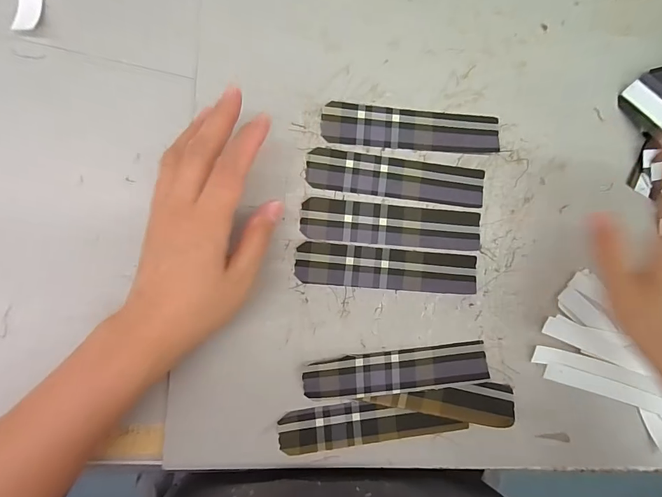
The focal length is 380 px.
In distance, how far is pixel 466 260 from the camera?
296 millimetres

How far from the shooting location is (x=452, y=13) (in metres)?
0.306

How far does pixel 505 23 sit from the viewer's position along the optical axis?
30.7 cm

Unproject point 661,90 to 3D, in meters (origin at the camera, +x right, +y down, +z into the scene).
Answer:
(0.272, -0.129, 0.290)

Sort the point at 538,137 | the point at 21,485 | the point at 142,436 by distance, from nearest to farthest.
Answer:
the point at 21,485 < the point at 142,436 < the point at 538,137

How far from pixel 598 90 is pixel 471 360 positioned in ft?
0.837

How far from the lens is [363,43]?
0.301 meters

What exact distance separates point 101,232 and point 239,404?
0.516 ft

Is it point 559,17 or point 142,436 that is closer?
point 142,436

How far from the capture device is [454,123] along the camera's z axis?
0.301 meters

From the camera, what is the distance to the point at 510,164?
0.991ft

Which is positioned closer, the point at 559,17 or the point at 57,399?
the point at 57,399

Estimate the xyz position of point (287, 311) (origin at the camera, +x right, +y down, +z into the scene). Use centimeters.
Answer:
(-3.1, 4.8, 28.6)

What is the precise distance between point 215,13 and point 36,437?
297 mm

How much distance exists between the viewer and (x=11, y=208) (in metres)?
0.283

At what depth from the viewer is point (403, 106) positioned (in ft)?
0.989

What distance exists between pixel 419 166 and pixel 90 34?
257mm

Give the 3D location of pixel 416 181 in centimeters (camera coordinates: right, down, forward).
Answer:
(7.0, -5.3, 29.9)

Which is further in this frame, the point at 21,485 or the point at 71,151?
the point at 71,151

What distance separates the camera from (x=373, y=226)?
0.968 feet

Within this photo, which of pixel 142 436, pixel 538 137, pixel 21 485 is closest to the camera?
pixel 21 485

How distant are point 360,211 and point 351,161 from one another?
0.131 ft

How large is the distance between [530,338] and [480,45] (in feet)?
0.794
